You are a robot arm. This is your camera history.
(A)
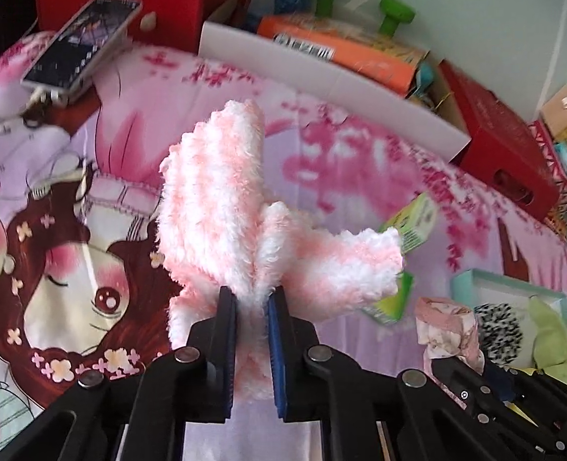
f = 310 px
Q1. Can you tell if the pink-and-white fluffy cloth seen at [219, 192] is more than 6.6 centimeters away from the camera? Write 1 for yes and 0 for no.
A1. 1

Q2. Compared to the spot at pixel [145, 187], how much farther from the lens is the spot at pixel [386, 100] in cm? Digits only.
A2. 14.0

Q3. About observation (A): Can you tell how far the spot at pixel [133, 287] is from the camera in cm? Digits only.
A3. 19.1

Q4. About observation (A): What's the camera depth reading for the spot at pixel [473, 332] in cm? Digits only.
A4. 16.8

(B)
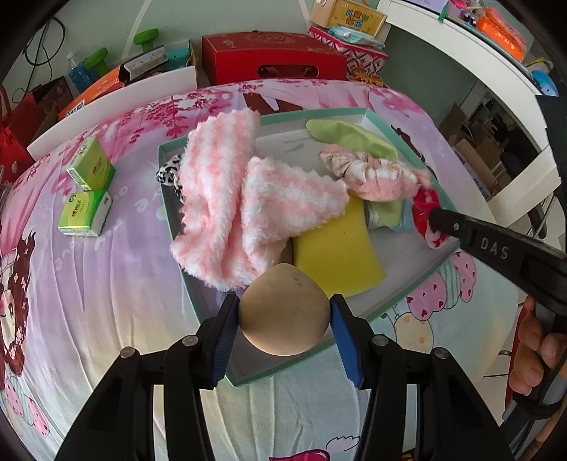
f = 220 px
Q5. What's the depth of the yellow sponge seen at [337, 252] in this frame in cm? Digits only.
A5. 15.9

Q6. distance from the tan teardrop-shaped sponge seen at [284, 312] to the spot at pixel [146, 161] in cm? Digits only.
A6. 23.5

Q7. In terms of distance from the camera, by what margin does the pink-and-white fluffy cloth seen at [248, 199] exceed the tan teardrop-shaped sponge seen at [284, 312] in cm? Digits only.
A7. 2.5

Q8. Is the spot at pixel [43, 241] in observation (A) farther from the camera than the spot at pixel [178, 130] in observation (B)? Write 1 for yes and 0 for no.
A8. 0

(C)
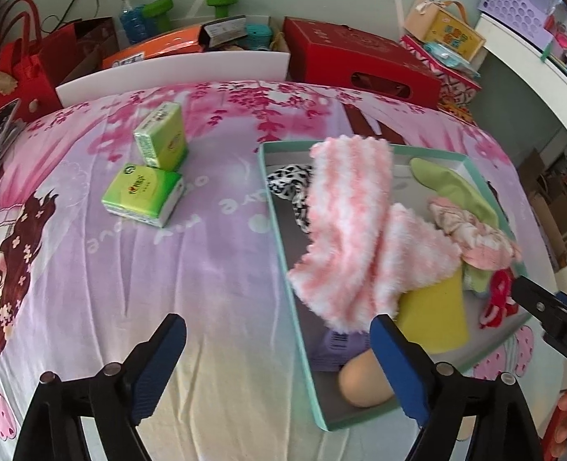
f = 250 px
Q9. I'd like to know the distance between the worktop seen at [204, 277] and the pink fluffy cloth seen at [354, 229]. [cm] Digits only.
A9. 11.3

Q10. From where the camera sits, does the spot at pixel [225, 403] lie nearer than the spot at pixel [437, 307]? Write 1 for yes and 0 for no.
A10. 1

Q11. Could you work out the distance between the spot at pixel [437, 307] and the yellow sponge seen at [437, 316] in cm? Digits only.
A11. 0.7

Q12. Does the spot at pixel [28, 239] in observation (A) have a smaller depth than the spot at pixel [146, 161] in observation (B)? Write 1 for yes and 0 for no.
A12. 1

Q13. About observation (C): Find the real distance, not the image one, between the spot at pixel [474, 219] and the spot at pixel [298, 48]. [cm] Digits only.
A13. 43.8

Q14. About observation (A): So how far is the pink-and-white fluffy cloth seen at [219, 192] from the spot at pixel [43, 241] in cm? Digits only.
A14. 15.5

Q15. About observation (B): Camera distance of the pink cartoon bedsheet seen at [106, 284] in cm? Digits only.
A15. 15.0

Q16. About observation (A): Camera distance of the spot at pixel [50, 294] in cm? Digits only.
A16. 16.5

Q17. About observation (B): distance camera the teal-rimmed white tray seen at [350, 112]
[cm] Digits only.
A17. 26.4

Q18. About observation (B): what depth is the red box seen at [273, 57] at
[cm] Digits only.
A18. 34.2

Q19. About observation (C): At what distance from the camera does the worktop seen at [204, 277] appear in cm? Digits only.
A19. 18.0

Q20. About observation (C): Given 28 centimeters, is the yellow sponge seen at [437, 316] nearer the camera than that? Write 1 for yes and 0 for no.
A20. 1

